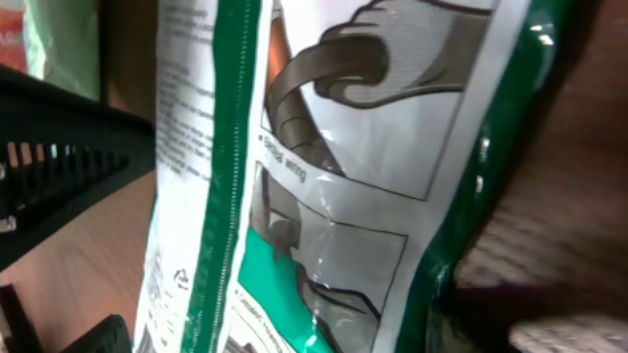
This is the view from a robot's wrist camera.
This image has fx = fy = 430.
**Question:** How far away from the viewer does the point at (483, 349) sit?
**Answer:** 7.4 cm

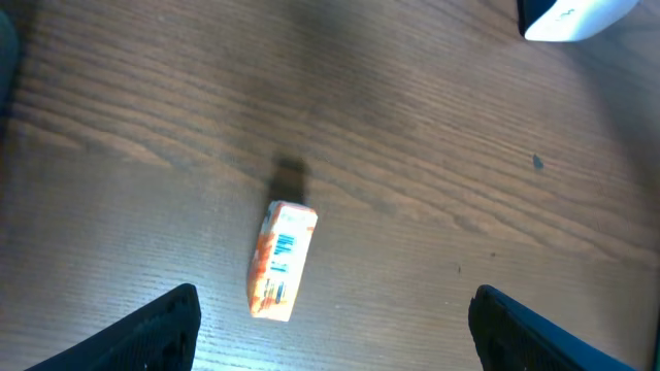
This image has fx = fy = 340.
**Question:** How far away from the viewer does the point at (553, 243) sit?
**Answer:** 33.4 cm

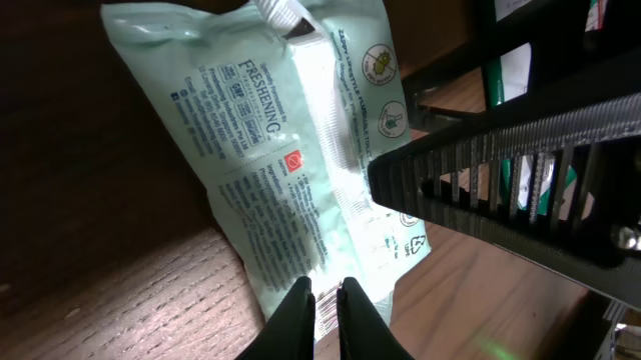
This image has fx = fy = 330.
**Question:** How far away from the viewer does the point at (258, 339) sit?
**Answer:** 6.0 cm

